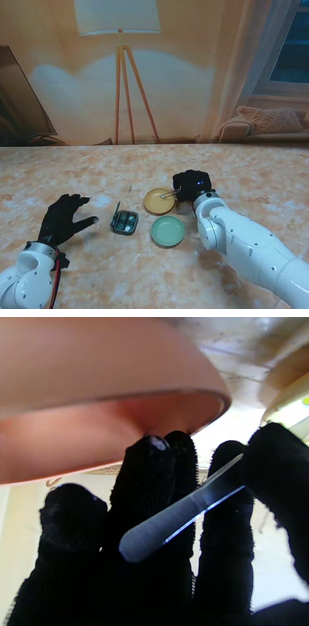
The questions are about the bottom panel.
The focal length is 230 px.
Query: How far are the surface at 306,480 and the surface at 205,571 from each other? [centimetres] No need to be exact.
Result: roughly 7 centimetres
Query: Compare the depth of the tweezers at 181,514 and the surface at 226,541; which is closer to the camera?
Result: Closer: the tweezers at 181,514
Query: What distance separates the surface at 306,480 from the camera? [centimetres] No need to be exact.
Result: Around 6 centimetres.
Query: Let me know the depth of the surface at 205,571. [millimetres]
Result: Around 106 millimetres.
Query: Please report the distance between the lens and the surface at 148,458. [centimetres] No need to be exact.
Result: I'd say 8 centimetres.
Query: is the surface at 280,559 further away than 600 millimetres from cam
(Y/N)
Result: N
